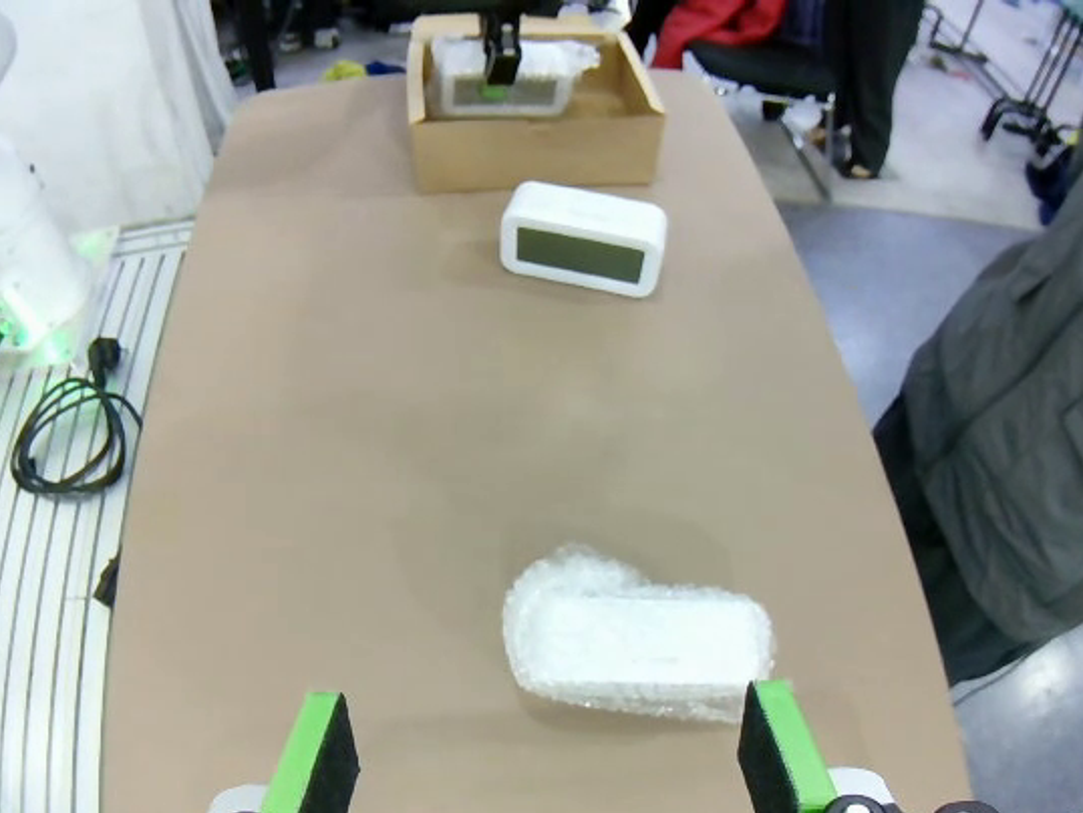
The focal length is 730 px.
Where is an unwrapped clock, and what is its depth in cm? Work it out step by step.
Position in the image: (582, 236)
Edges: (503, 222), (662, 254)
Size in pixels = √((662 − 503)² + (254 − 222)²) = 162 px
Physical size ≈ 13.5 cm
Depth = focal length × physical size / size in pixels = 730 × 13.5 / 162 = 60.8 cm
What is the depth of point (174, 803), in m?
0.407
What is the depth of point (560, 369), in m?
0.580
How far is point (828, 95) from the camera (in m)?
1.902
